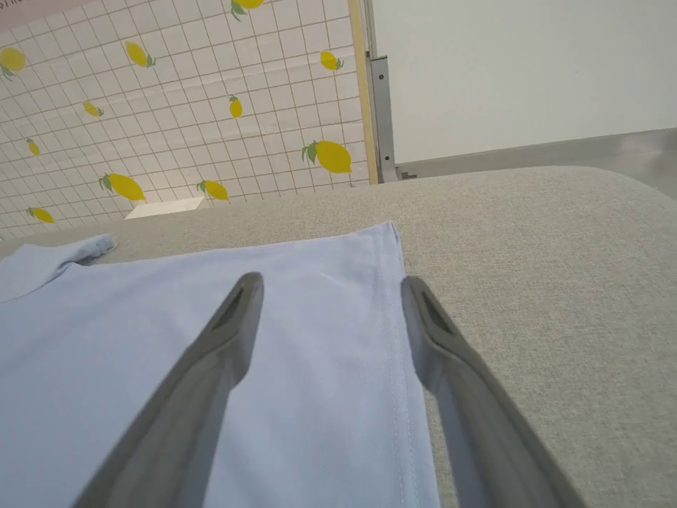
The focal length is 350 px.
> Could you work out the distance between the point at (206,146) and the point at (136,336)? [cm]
72.7
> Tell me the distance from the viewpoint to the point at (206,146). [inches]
34.2
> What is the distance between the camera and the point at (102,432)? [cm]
19.5
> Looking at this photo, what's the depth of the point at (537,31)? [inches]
33.4
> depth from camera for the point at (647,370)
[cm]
18.6
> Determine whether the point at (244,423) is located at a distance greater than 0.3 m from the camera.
no
